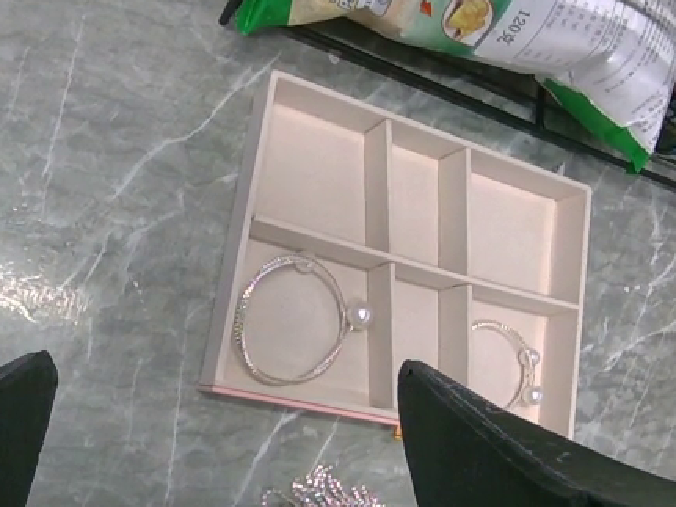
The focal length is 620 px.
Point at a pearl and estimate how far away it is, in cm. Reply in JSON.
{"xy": [359, 313], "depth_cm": 34.2}
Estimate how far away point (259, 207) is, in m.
0.334
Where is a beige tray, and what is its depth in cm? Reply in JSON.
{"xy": [439, 229], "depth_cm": 37.2}
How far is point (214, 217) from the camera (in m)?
0.327
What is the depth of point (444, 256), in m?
0.369
